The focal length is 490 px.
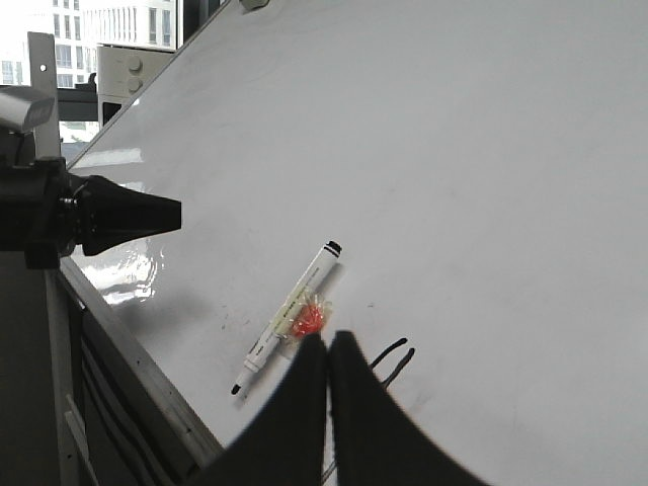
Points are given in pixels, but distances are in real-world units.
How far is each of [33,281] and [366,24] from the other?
0.780 metres

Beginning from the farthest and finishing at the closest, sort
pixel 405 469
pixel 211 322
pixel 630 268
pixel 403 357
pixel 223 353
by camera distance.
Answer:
pixel 211 322 → pixel 223 353 → pixel 403 357 → pixel 630 268 → pixel 405 469

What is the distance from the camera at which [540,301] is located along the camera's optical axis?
1.004ft

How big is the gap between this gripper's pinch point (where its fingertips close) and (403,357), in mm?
226

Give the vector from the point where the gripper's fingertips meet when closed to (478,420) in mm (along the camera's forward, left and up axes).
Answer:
(169, -86, -76)

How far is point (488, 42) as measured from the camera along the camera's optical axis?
475 millimetres

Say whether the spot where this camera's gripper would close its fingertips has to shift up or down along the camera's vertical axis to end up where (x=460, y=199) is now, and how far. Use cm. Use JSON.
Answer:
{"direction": "up", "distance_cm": 5.7}

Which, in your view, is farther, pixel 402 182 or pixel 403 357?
pixel 402 182

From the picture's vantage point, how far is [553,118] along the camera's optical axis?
382 mm

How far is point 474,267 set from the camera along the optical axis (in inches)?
13.49

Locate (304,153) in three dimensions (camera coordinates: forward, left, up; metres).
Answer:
(0.532, 0.026, 0.085)

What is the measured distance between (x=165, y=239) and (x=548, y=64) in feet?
1.409

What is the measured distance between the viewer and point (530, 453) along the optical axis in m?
0.265

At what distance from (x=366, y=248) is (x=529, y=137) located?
152 millimetres

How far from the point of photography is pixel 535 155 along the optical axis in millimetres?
370

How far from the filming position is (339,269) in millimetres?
408

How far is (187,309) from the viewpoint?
0.476 m

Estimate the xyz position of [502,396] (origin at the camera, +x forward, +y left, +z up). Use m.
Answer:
(0.287, -0.100, -0.094)

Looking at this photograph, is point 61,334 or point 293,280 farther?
point 61,334

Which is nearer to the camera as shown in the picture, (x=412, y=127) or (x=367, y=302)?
(x=367, y=302)

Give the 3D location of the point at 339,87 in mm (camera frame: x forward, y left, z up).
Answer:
(571, -13, 166)

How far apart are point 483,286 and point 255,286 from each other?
0.672 feet

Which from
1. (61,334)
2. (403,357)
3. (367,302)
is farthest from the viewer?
(61,334)

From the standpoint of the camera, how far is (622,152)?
336 mm

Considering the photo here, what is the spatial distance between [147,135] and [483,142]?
0.572 metres

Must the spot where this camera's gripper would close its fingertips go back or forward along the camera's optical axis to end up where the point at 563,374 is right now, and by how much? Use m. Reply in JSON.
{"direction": "forward", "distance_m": 0.159}

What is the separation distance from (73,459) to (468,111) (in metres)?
1.123
